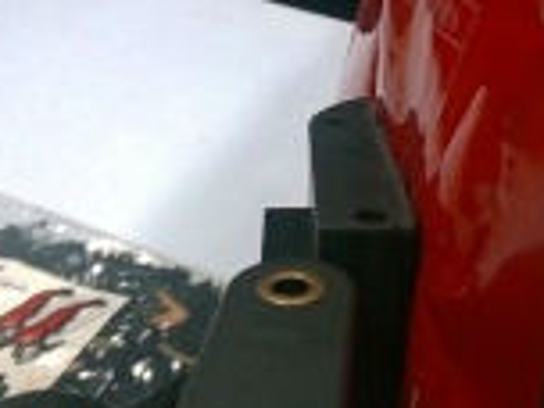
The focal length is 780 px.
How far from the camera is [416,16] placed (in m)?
0.099

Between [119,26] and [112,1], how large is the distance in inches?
1.57

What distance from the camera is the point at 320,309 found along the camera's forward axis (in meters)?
0.075

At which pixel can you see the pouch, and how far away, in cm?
[506,130], 6.5 cm

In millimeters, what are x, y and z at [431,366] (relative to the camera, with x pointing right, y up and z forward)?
(16, -16, 75)

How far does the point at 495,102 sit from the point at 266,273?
29 millimetres

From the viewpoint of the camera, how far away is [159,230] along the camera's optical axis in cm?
37.6

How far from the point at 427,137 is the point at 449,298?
2.1 cm

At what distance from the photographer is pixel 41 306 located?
0.297 m

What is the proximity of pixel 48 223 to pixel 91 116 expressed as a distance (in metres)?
0.118

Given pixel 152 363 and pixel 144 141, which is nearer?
pixel 152 363

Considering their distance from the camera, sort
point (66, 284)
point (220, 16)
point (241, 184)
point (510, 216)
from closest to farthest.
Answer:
point (510, 216), point (66, 284), point (241, 184), point (220, 16)

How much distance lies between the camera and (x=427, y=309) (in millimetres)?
78

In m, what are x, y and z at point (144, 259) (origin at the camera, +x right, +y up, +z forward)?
(-0.052, -0.023, 0.328)

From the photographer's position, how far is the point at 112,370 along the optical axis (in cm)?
27.3

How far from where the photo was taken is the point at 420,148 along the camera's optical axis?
87mm

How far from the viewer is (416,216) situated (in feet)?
0.279

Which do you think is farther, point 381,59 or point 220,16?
point 220,16
